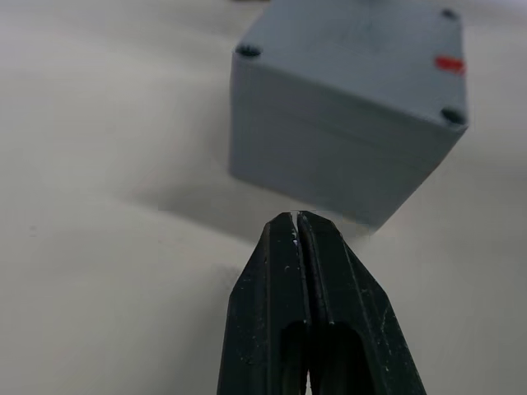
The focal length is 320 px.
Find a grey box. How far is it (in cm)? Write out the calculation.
Pixel: (348, 96)
Edges: (231, 111), (466, 114)
Size in pixels = √((466 - 231)² + (114 - 111)²) = 235 px
Physical size ≈ 7.2 cm
Distance = focal length · physical size / size in pixels = 320 · 7.2 / 235 = 9.8 cm
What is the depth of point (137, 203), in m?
0.124
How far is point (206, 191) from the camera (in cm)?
13.2
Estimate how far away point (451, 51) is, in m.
0.114
